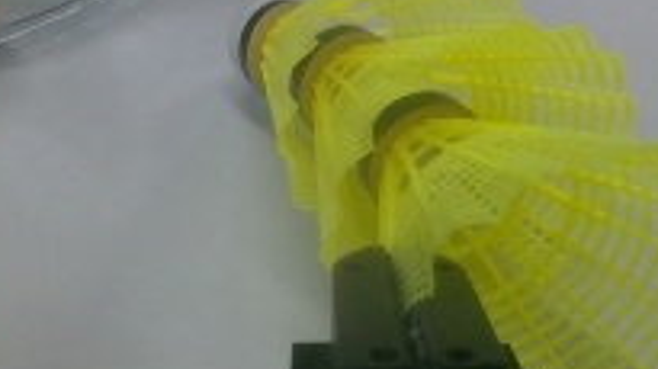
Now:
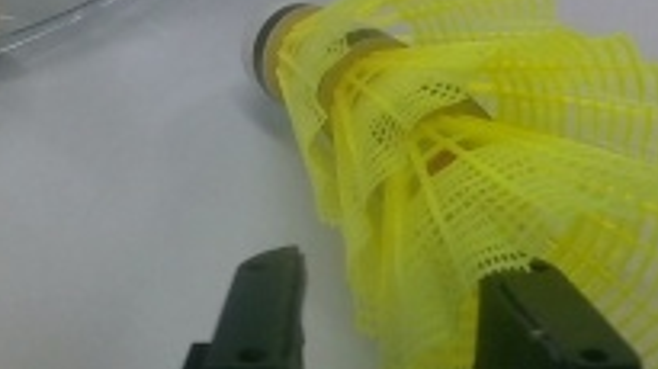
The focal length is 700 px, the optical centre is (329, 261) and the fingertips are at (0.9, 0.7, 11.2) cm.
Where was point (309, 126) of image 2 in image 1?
[283, 116]
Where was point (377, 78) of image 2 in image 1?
[353, 71]
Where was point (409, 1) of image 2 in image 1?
out of view
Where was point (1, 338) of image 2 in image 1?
out of view
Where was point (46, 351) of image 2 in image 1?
[41, 331]
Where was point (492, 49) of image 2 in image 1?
[457, 40]
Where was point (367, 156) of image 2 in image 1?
[340, 144]
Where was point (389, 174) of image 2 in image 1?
[358, 160]
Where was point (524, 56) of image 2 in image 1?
[488, 46]
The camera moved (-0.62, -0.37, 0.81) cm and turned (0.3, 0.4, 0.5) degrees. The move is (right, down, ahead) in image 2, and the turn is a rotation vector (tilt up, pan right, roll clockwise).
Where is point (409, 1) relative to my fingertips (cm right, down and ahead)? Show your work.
In image 1: out of view, so can't triangulate
Depth ~ 13.4 cm
Right of the camera = (x - centre x) * depth / focal length = (409 - 329) * 13.4 / 700 = 1.5 cm
Down from the camera = (y - centre y) * depth / focal length = (1 - 261) * 13.4 / 700 = -5.0 cm
Offset = (right, down, depth) - fingertips = (1.5, -5.0, 13.4) - (0.9, 0.7, 11.2) = (0.6, -5.7, 2.2) cm
Is that point where the fingertips would close? no
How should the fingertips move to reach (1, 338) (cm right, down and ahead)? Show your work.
In image 1: out of view, so can't triangulate
Depth ~ 15.6 cm
Right of the camera = (x - centre x) * depth / focal length = (1 - 329) * 15.6 / 700 = -7.3 cm
Down from the camera = (y - centre y) * depth / focal length = (338 - 261) * 15.6 / 700 = 1.7 cm
Offset = (right, down, depth) - fingertips = (-7.3, 1.7, 15.6) - (0.9, 0.7, 11.2) = (-8.2, 1.0, 4.4) cm
Is that point where the fingertips would close? no
